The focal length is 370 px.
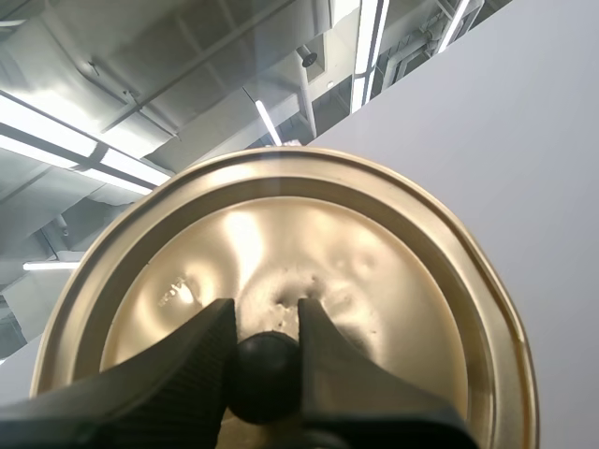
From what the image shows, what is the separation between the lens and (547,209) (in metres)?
0.402

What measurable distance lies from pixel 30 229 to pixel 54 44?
129.9cm

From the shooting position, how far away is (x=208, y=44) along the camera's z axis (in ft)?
6.215

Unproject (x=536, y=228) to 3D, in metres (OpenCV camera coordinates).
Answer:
(0.255, 0.006, 0.399)

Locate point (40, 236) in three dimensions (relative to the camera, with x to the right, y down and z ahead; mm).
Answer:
(-1836, 87, 2490)

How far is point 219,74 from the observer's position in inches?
82.88

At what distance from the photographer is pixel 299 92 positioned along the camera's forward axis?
2.660 m

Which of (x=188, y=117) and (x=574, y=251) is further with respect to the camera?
(x=188, y=117)

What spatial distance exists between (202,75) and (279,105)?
728 mm

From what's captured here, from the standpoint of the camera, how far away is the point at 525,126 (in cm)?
43.2

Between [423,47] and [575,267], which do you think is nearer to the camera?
[575,267]

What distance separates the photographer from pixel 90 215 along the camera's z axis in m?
2.715

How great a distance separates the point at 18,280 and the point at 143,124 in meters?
1.653

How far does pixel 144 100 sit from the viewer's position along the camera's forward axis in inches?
78.62

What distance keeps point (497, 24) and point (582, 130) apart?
7.35 inches

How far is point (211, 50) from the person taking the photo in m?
1.945

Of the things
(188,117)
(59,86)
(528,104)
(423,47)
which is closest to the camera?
(528,104)

